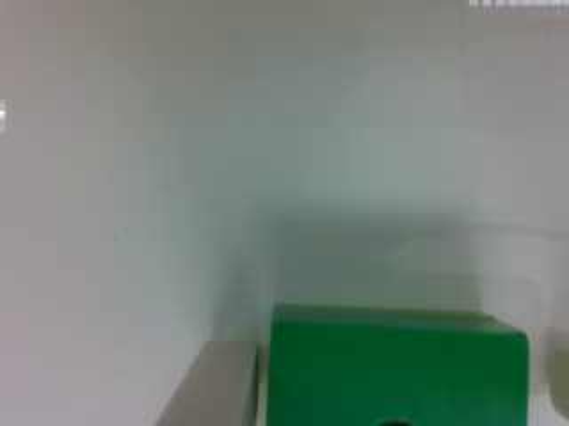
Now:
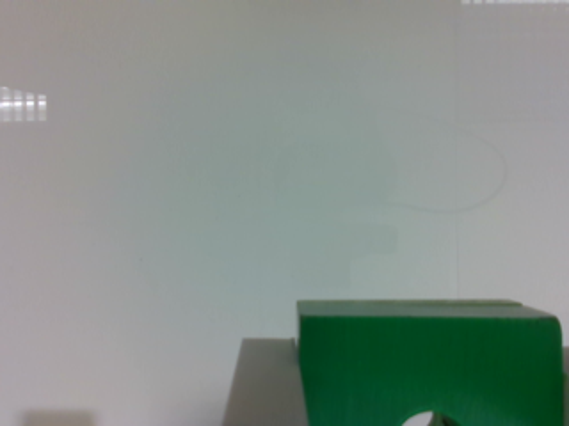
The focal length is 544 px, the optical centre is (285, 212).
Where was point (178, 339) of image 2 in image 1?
out of view
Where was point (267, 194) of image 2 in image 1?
[230, 180]
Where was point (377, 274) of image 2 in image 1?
hidden
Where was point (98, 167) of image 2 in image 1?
out of view
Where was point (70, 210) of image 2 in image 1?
out of view
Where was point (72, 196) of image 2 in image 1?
out of view
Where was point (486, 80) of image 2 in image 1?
out of view
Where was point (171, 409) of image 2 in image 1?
out of view
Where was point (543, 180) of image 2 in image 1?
out of view
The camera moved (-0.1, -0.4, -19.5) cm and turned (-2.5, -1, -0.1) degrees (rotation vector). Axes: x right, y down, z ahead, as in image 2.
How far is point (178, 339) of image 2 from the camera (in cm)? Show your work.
In image 1: out of view, so can't triangulate
Estimated depth ≈ 35.2 cm
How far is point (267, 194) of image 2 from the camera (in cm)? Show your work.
In image 1: (230, 180)
Lens distortion: small
Corrected for the turn = (230, 180) rotated by (2.5, 1, 0.1) degrees = (239, 156)
Disparity in y = 156 - 194 = -38 px
Pixels from centre = 156 - 212 = -56 px
Depth = (focal length * move down - pixels from centre * move ahead) / disparity = (544 * (-0.4) - (-56) * (-19.5)) / (-38) = (-217.6 - 1092) / (-38) = -1309.6 / (-38) = 34.5 cm
